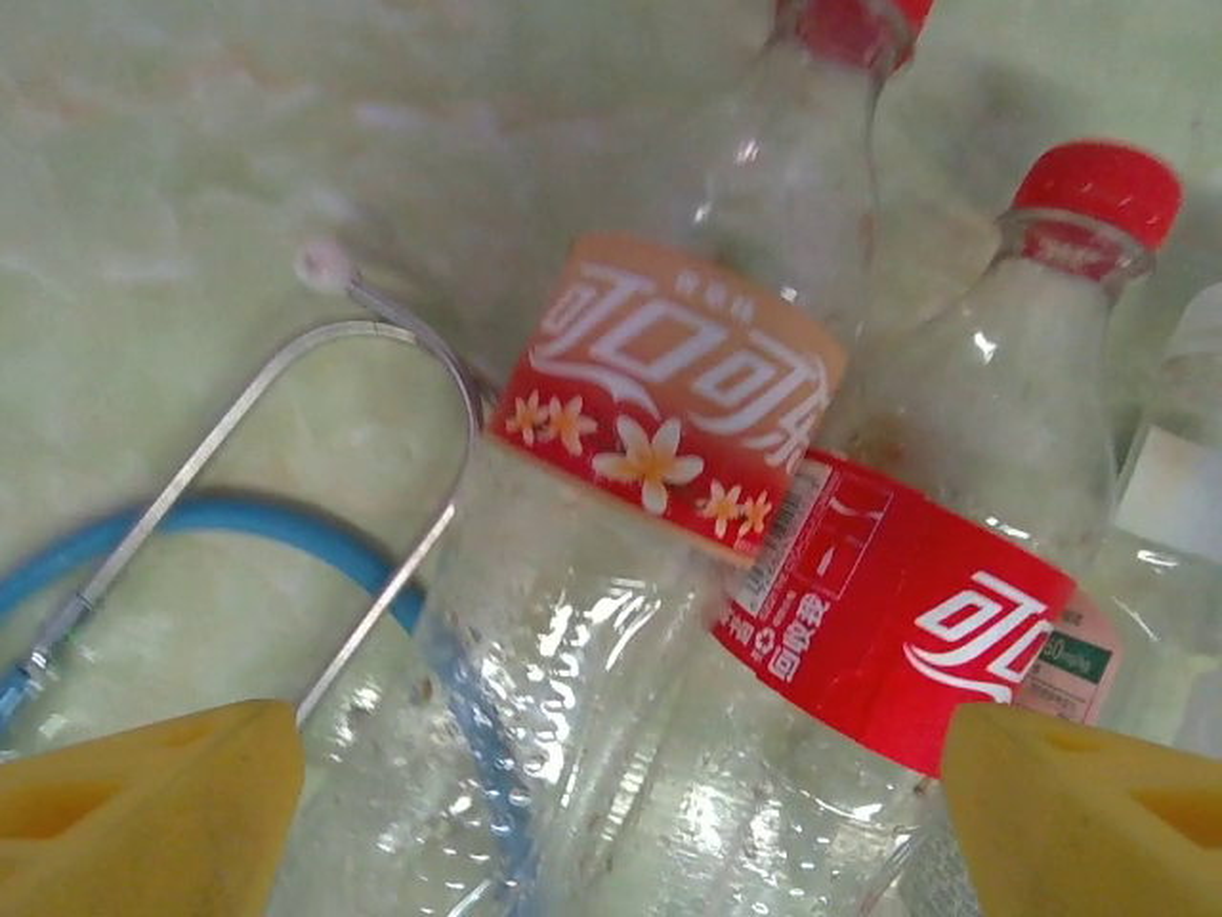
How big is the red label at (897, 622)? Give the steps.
Real size ≈ 5.2 cm
Edge pixels: (766, 550), (1014, 686)
Size in pixels = √((1014 − 766)² + (686 − 550)²) = 283 px
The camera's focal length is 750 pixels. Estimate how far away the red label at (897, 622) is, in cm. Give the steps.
Distance from the camera = focal length × real size / size in pixels = 750 × 5.2 / 283 = 13.8 cm
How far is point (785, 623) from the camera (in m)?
0.14
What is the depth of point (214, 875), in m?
0.08
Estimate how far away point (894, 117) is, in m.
0.19
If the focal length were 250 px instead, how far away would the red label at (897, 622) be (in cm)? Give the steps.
Distance from the camera = focal length × real size / size in pixels = 250 × 5.2 / 283 = 4.6 cm
